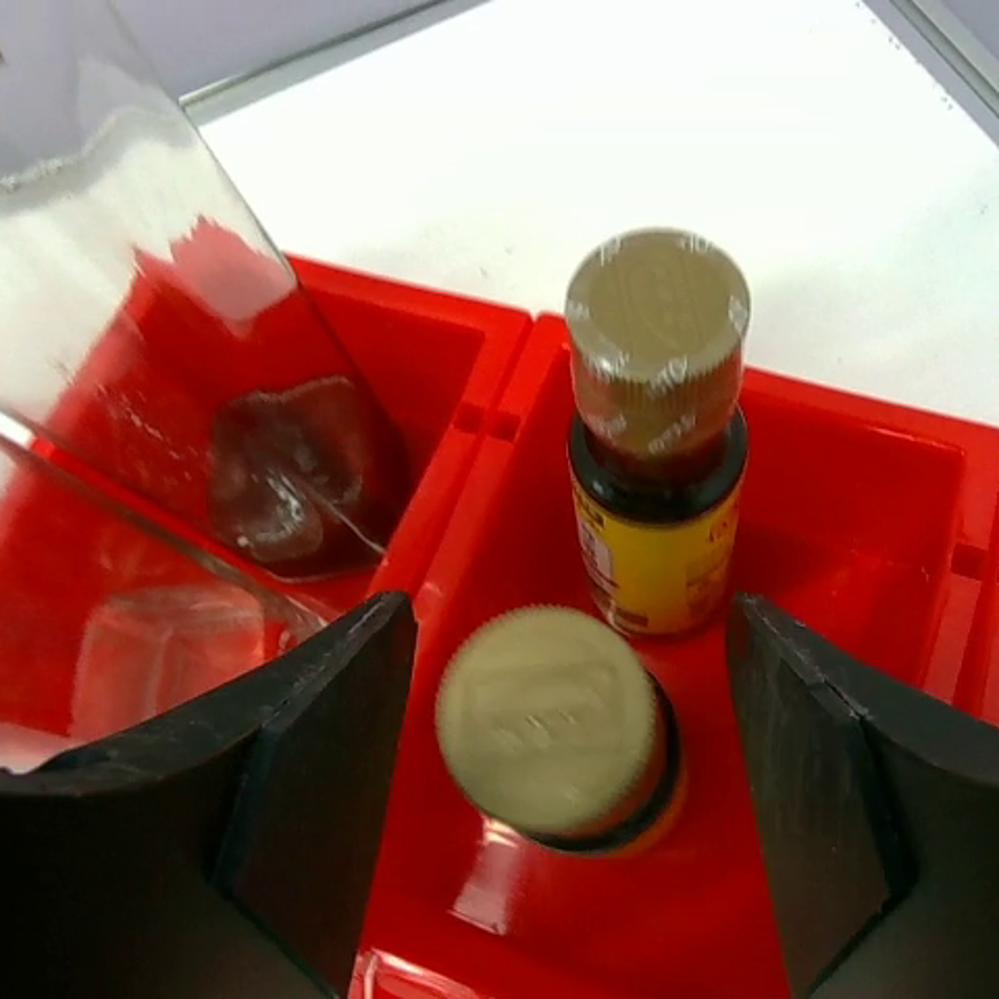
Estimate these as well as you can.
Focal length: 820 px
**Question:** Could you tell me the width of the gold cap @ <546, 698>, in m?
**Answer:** approx. 0.028 metres

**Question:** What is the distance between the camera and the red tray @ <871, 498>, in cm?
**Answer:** approx. 21.1 centimetres

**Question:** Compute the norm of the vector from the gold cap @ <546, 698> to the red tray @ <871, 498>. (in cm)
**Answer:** approx. 13.8 centimetres

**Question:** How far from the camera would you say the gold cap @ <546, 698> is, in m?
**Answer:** approx. 0.102 metres

